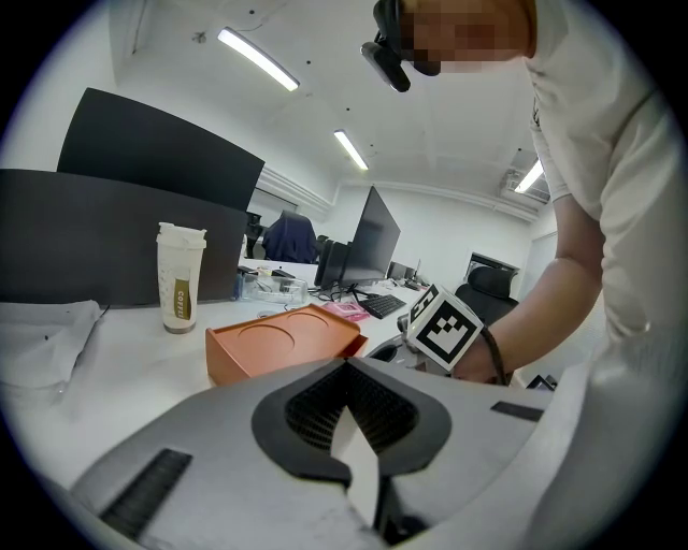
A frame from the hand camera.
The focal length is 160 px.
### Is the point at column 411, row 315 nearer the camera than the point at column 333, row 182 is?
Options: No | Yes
Yes

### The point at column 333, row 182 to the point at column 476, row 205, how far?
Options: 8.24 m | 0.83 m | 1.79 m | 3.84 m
3.84 m

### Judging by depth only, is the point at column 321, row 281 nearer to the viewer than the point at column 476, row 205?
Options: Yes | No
Yes

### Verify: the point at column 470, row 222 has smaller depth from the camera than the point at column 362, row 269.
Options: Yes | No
No

